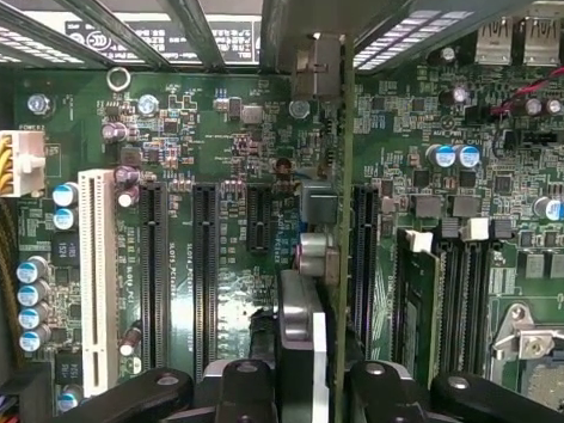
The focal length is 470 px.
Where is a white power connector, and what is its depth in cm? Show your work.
Pixel: (28, 142)
Opposite edges: (13, 130), (13, 196)
Apparent span = 196 - 130 = 66 px
True span ~ 2.2 cm
Depth = focal length * true span / apparent span = 470 * 2.2 / 66 = 15.7 cm
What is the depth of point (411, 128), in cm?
18.6
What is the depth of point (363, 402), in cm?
9.4
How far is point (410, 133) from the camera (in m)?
0.186
